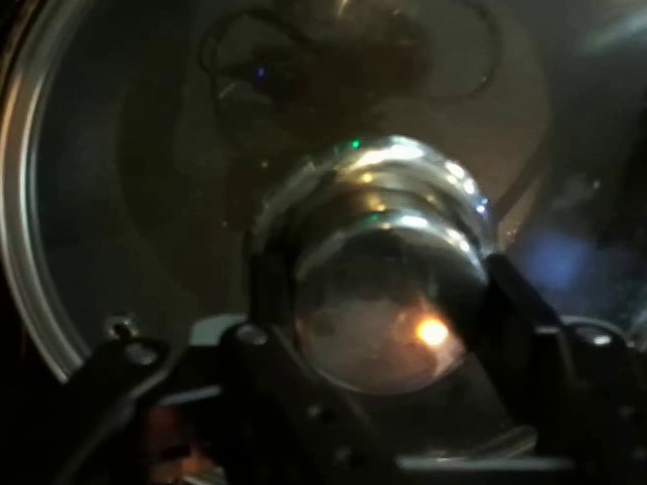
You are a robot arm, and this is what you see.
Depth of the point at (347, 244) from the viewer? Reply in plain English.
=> The point at (347, 244) has a depth from the camera of 16.3 cm.
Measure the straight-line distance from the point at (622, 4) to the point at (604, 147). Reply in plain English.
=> The point at (604, 147) lies at a distance from the point at (622, 4) of about 4.0 cm.
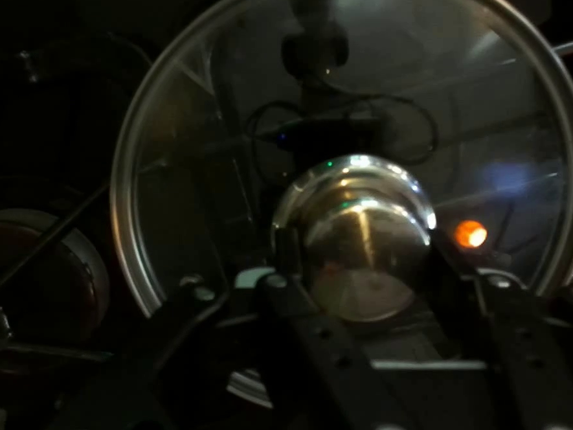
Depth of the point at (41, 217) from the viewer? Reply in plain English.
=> The point at (41, 217) has a depth from the camera of 24.3 cm.
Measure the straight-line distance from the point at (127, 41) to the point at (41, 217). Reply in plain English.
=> The point at (41, 217) lies at a distance from the point at (127, 41) of about 10.3 cm.
